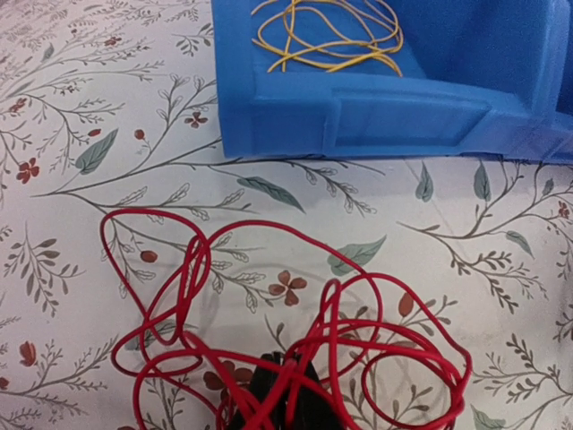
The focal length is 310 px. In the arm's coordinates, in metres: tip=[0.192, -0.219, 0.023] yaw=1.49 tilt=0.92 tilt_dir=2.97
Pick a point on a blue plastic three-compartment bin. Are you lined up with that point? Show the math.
Blue plastic three-compartment bin: pixel (482, 63)
Where the gripper would land, going straight down: (279, 363)
Error right in the image ~ 0.107 m
Error up in the image ~ 0.138 m
Image right, in the arm's axes = (cos(yaw), sin(yaw)) = (cos(1.49), sin(1.49)) = (0.081, 0.997)
Image up, in the arm's axes = (-sin(yaw), cos(yaw)) = (-0.997, 0.081)
Move = error right * image right + error up * image up = 0.107 * (0.081, 0.997) + 0.138 * (-0.997, 0.081) = (-0.129, 0.118) m
New position = tip + move = (0.192, -0.219) + (-0.129, 0.118) = (0.063, -0.101) m
Distance to move = sqrt((-0.129)**2 + 0.118**2) = 0.175 m
Lined up (within 0.02 m)? 0.175 >= 0.02, so no
